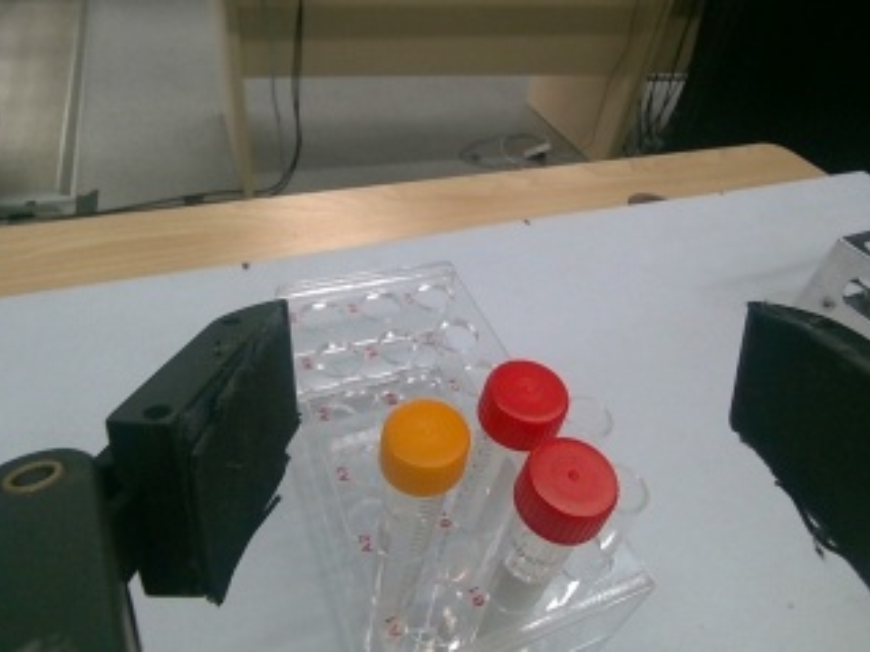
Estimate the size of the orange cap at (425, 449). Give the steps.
True size ≈ 2.2 cm
Opposite edges: (425, 400), (425, 495)
Apparent size = 495 − 400 = 95 px
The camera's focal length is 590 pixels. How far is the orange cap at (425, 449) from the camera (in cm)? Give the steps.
Depth = focal length × true size / apparent size = 590 × 2.2 / 95 = 13.7 cm
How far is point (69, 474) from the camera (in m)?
0.060
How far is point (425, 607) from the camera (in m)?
0.157
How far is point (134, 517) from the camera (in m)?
0.063
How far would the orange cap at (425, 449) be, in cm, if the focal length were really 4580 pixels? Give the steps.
Depth = focal length × true size / apparent size = 4580 × 2.2 / 95 = 106.1 cm
